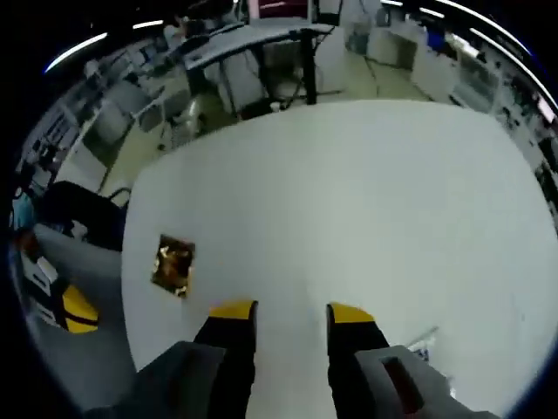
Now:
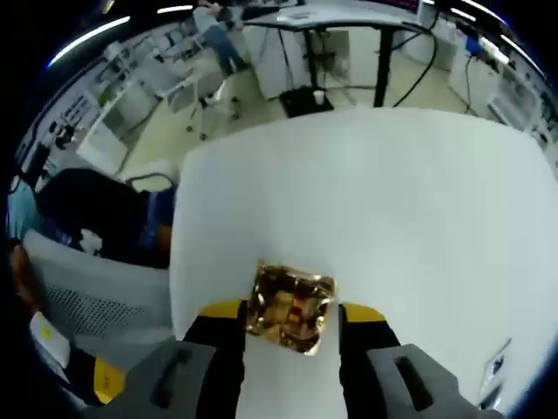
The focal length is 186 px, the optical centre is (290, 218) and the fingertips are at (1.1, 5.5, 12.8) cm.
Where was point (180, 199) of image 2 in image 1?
[131, 206]
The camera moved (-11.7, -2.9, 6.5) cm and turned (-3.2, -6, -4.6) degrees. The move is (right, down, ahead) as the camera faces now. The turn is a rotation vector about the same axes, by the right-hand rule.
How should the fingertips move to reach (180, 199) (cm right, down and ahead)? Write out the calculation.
Match in image 1: (131, 206)
Lens distortion: too large to triangulate
Depth by eye ≈ 18.6 cm
Right of the camera ≈ -12.8 cm
Down from the camera ≈ -2.2 cm
From the fingertips = (right, down, depth) − fingertips = (-12.8, -2.2, 18.6) − (1.1, 5.5, 12.8) = (-13.9, -7.7, 5.8) cm
Would closing now pinch that exact spot? no
